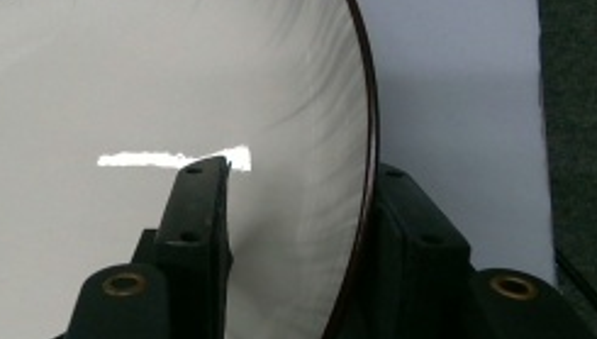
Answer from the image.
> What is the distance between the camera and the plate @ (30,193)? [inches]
5.5 inches.
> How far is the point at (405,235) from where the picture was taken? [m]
0.076 metres.
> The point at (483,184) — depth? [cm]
11.6 centimetres.
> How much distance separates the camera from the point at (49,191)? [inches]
5.4 inches.
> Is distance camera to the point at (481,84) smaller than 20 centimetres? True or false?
True.
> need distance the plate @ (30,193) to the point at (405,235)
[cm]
10.9 centimetres.
